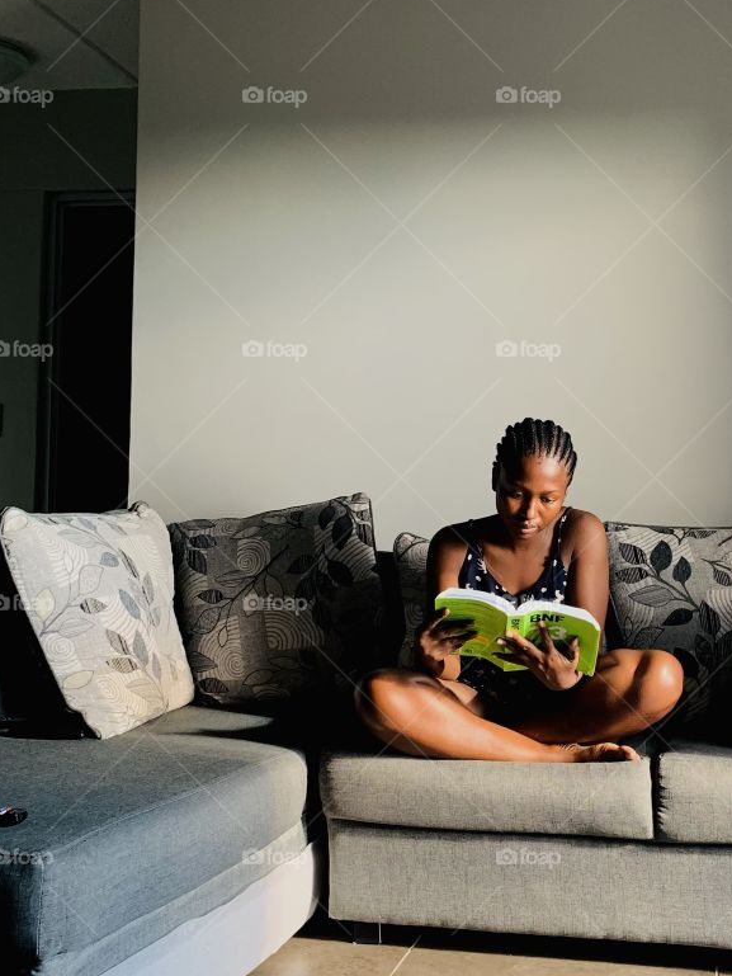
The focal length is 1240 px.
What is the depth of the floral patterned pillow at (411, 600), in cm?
310.2
